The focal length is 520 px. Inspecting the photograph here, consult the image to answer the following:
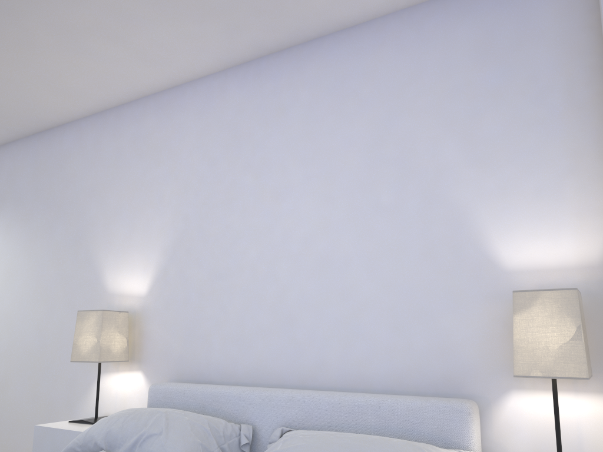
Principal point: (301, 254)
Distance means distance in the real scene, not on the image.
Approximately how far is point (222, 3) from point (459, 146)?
3.99 ft

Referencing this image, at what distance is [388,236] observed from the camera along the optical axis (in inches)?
87.6

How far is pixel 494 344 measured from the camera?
194 centimetres

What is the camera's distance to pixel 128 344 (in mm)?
2868

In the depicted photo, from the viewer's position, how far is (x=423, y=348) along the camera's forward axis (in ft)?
6.82

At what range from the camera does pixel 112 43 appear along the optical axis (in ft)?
8.62

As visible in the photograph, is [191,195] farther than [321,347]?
Yes

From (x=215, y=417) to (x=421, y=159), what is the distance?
4.62 feet

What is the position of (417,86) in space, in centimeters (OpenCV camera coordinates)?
(50, -73, 226)

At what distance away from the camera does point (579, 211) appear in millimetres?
1859

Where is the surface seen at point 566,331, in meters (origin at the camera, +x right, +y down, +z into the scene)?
(0.81, 0.24, 1.59)

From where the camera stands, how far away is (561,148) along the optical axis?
1.92 metres

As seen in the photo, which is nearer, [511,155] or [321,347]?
[511,155]

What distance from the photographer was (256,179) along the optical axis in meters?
2.65

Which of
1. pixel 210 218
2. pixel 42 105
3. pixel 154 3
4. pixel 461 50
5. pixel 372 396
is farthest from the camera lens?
pixel 42 105

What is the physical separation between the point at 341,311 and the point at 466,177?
77 cm

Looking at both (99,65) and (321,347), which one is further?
(99,65)

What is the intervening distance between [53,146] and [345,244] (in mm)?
2429

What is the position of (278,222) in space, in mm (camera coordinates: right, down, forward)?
(-113, -152, 2538)

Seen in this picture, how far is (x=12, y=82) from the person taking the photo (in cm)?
303

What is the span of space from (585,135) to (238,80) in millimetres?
1729

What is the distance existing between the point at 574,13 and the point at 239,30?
145cm

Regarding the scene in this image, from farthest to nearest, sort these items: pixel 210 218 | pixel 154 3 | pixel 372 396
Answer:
pixel 210 218 → pixel 154 3 → pixel 372 396
